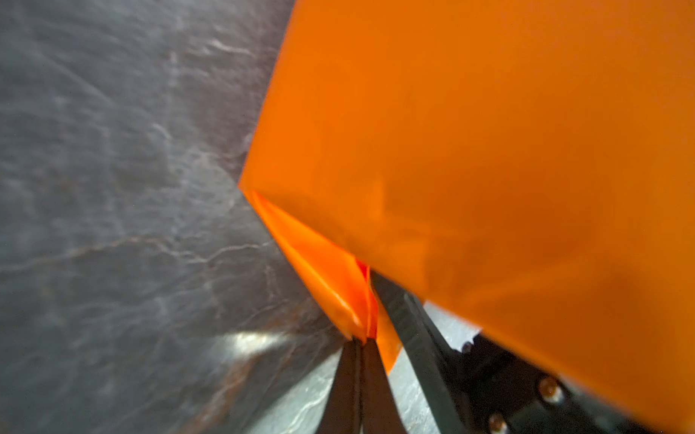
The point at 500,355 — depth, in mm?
100 mm.
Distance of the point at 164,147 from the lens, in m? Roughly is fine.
0.05 m.
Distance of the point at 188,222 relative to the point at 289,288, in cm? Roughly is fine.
4 cm.
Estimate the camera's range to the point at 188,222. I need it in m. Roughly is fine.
0.06 m.
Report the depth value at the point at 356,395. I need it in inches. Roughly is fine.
3 in.
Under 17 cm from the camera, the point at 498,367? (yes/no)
Yes.
